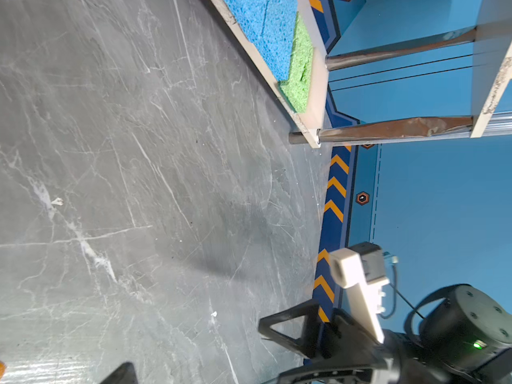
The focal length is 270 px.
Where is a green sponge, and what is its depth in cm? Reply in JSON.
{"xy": [294, 88], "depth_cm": 40.8}
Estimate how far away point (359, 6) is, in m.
0.581
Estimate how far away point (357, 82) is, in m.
0.773
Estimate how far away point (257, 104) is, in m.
0.472
